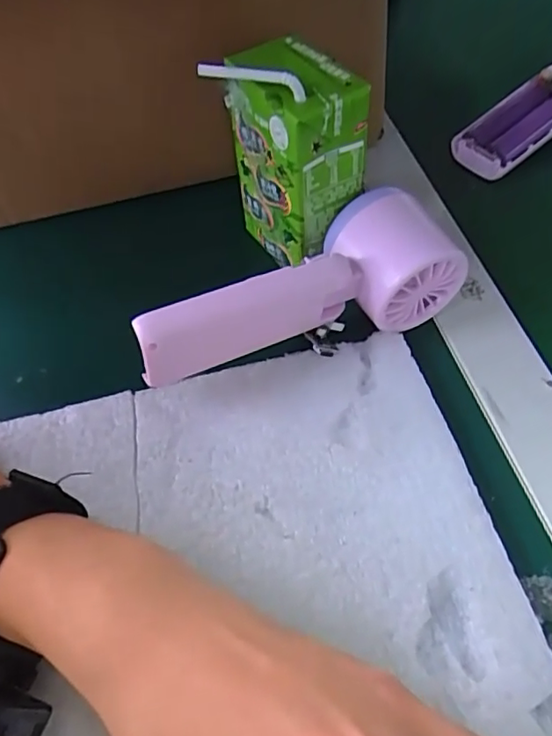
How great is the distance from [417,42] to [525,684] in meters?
0.572

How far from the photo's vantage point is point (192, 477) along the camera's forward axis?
261mm

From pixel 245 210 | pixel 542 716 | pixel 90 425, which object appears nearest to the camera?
pixel 542 716

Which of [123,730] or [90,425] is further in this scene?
[90,425]

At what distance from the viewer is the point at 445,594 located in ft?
0.750

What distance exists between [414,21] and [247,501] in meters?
0.517

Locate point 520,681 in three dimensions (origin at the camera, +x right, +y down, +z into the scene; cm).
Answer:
(8.9, 11.5, 21.0)

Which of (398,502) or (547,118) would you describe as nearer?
(398,502)

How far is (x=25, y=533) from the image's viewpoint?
0.191 m

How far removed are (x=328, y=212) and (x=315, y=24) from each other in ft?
0.376

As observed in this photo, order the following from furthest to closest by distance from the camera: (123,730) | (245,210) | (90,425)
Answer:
(245,210), (90,425), (123,730)

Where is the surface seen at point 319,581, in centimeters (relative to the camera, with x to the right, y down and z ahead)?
(1.8, 8.7, 23.4)

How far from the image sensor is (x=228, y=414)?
281 mm

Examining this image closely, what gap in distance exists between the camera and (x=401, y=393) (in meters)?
0.276

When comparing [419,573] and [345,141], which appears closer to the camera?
[419,573]

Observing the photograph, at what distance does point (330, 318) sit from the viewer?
29.2 centimetres

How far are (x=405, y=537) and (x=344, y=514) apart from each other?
0.089ft

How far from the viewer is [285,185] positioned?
281mm

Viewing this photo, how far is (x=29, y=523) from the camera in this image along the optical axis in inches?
7.70

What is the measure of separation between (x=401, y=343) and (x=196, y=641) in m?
0.180

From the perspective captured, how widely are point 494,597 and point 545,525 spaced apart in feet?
0.152

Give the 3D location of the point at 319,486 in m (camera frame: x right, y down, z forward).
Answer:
(0.019, 0.052, 0.254)

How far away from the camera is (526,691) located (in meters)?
0.209
